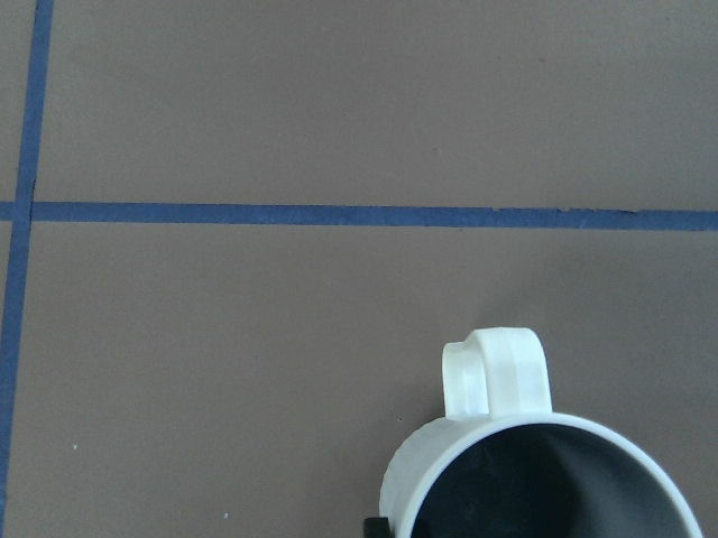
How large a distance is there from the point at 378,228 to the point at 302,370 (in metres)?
0.078

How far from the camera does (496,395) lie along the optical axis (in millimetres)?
169

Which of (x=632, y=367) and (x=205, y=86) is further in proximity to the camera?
(x=205, y=86)

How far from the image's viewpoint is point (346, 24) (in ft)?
0.877

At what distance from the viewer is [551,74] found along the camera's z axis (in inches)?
10.27

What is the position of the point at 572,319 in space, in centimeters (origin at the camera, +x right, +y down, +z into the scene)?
(10.1, 2.3, 24.7)

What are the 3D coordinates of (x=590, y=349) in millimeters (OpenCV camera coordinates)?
(109, 36, 246)

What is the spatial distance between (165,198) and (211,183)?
0.079ft

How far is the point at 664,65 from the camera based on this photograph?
0.852 feet

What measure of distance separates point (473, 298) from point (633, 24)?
0.162m

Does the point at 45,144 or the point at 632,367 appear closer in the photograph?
the point at 632,367

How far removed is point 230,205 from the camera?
0.848 feet

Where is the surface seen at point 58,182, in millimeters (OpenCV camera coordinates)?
(-152, -45, 263)

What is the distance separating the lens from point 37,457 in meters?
0.247

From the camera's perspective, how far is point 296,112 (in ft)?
0.862

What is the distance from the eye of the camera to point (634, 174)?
0.833ft

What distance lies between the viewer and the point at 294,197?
258 millimetres

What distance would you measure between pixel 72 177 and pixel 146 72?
6.6cm

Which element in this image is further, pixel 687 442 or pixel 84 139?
pixel 84 139

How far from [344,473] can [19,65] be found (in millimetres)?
265

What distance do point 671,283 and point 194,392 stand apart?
0.764 feet
